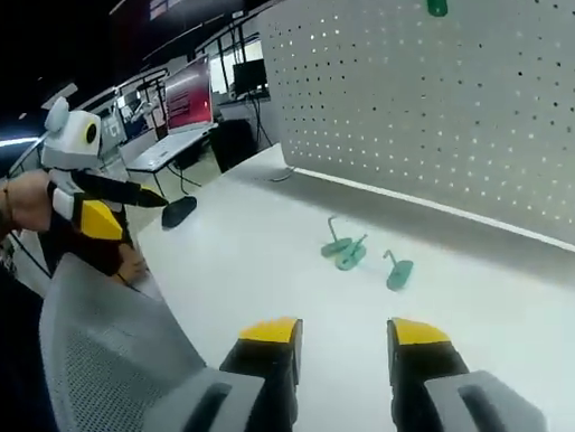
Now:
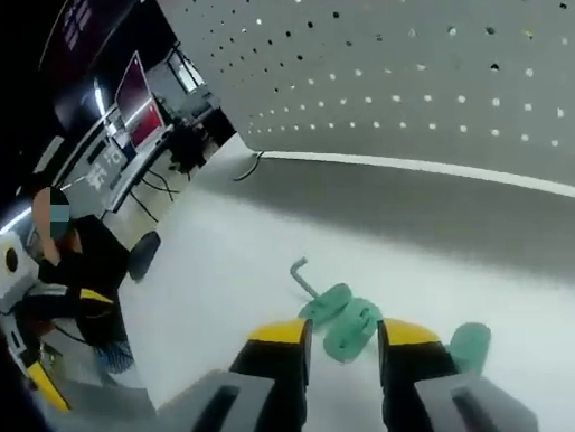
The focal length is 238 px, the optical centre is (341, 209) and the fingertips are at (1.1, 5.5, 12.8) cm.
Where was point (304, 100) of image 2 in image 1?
[341, 144]
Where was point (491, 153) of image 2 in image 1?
[458, 199]
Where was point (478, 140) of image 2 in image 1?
[450, 190]
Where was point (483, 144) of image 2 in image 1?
[454, 194]
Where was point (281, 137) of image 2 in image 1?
[315, 161]
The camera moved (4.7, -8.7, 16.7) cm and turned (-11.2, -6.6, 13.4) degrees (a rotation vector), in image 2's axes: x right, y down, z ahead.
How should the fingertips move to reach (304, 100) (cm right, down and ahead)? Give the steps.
In image 1: (341, 144)
Lens distortion: too large to triangulate
Depth ≈ 21.7 cm
Right of the camera ≈ -3.6 cm
Down from the camera ≈ -10.9 cm
Offset = (right, down, depth) - fingertips = (-3.6, -10.9, 21.7) - (1.1, 5.5, 12.8) = (-4.7, -16.4, 8.9) cm
Would the fingertips close on that exact spot? no
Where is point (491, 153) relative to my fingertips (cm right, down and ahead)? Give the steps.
In image 1: (458, 199)
Lens distortion: too large to triangulate
Depth ≈ 15.8 cm
Right of the camera ≈ 12.0 cm
Down from the camera ≈ -4.4 cm
Offset = (right, down, depth) - fingertips = (12.0, -4.4, 15.8) - (1.1, 5.5, 12.8) = (10.9, -9.9, 3.0) cm
Would the fingertips close on that exact spot? no
